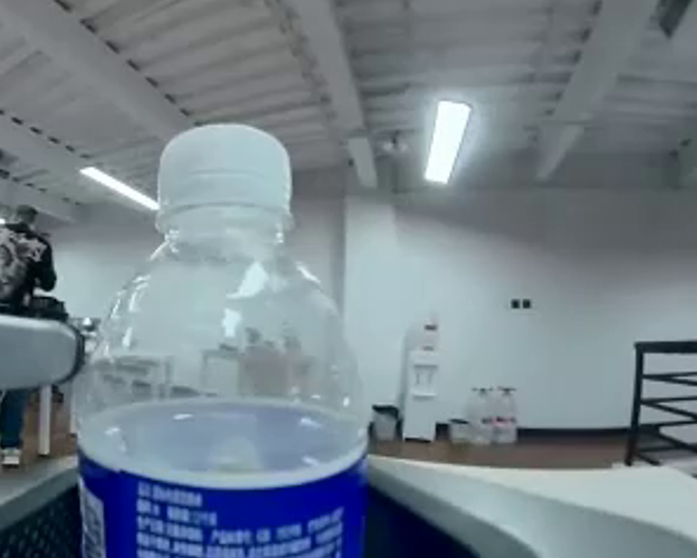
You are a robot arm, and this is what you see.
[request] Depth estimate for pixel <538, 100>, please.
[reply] 8.8 feet.
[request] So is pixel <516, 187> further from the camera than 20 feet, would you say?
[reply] No.
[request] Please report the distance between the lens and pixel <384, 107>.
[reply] 9.2 feet.
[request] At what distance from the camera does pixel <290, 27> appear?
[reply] 6.2 feet.
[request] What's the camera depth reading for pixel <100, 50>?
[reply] 5.3 feet.
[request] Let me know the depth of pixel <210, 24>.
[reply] 5.8 feet.
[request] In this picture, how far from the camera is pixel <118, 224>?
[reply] 13.0 feet.
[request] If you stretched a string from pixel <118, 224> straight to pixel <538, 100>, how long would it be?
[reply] 15.6 feet.
